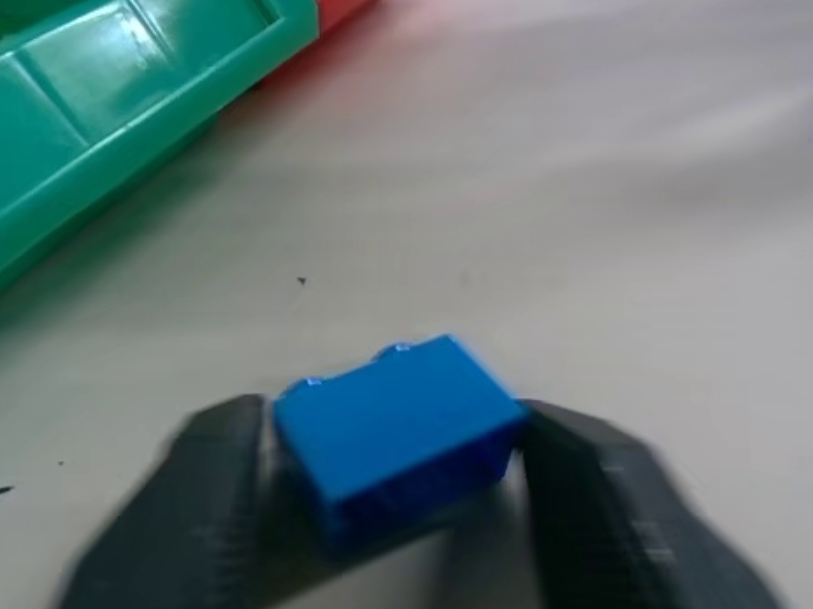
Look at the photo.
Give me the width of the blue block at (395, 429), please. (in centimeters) My estimate is 3cm.
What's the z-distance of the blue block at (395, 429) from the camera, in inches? Its depth is about 4in.
